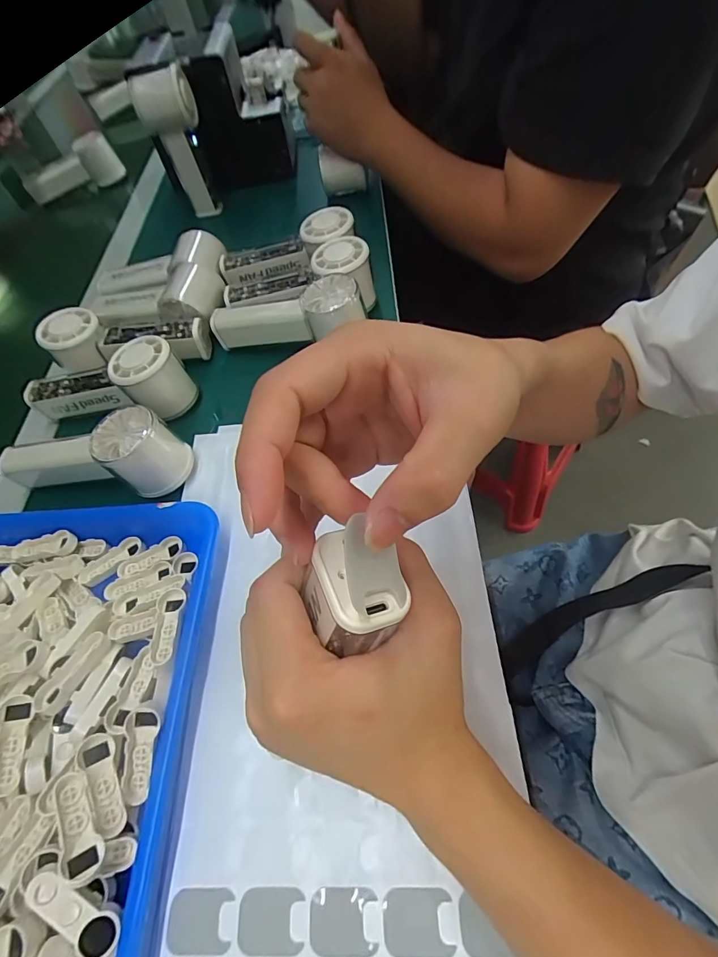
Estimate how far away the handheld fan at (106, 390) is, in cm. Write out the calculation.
Edges: (29, 408), (172, 350)
True size ~ 14.6 cm
Apparent size = sqrt((172 - 29)**2 + (408 - 350)**2) = 154 px
Focal length ~ 430 px
Distance = focal length * true size / apparent size = 430 * 14.6 / 154 = 40.8 cm
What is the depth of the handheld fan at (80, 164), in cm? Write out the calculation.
Edges: (34, 201), (115, 150)
True size ~ 15.6 cm
Apparent size = sqrt((115 - 34)**2 + (201 - 150)**2) = 96 px
Distance = focal length * true size / apparent size = 430 * 15.6 / 96 = 69.9 cm
